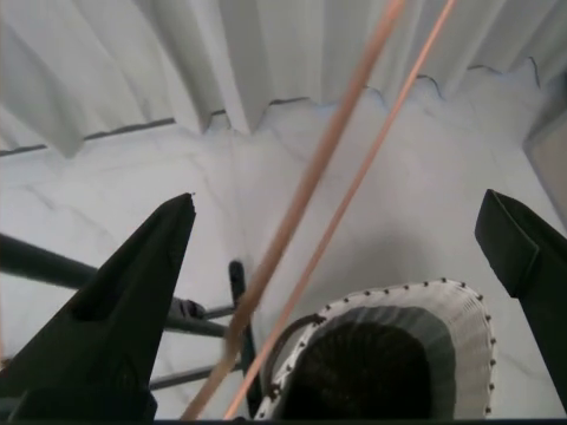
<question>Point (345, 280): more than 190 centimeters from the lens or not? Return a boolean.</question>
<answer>false</answer>
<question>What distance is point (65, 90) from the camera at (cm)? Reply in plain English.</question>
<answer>Relative to the camera, point (65, 90) sits at a depth of 108.0 centimeters.</answer>
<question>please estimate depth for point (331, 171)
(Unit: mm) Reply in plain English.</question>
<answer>Relative to the camera, point (331, 171) sits at a depth of 1179 millimeters.</answer>
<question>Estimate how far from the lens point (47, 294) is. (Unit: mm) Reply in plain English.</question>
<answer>Point (47, 294) lies at roughly 1100 millimeters from the camera.</answer>
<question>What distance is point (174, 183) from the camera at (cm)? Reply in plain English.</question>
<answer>The z-distance from the camera to point (174, 183) is 118.8 centimeters.</answer>
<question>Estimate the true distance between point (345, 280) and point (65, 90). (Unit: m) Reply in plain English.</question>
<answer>The segment joining point (345, 280) and point (65, 90) has a length of 0.934 meters.</answer>
